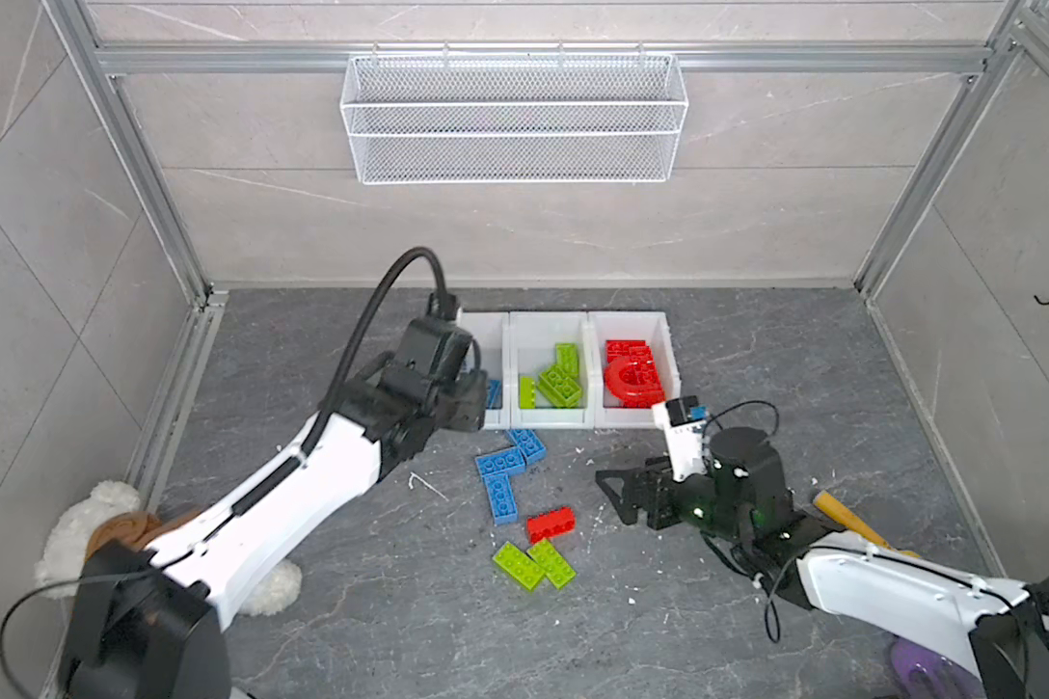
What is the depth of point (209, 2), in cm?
89.7
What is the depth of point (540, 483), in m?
0.982
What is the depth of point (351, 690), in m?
0.818
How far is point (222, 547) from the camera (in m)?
0.466
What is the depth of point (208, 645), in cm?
43.0
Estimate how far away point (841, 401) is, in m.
1.087
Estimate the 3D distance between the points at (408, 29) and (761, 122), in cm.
52.3
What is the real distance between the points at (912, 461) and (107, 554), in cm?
101.9
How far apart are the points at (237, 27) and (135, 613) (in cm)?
74.6
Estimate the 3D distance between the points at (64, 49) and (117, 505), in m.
0.587
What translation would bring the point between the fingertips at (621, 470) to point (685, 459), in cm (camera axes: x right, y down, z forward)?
5.7, -2.8, -8.9
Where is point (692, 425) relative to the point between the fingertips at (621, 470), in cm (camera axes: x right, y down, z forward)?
6.4, -6.7, -9.7
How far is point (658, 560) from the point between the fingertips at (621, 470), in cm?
13.8
